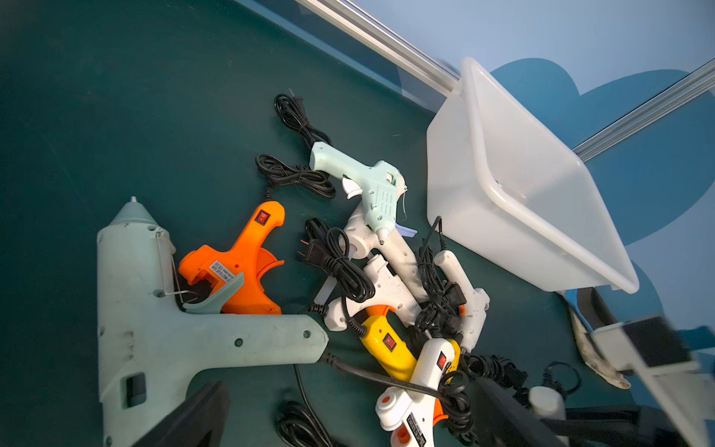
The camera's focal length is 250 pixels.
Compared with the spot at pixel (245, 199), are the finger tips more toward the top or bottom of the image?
bottom
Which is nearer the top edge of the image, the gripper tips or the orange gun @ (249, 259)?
the orange gun @ (249, 259)
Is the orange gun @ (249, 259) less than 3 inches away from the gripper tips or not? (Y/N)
N
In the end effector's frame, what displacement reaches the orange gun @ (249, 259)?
3.6 inches left, then 1.1 inches down, then 4.8 inches forward
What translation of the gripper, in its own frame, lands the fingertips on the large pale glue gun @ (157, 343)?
4.8 inches left, then 1.5 inches down, then 1.9 inches forward
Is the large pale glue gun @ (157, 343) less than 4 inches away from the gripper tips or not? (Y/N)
N
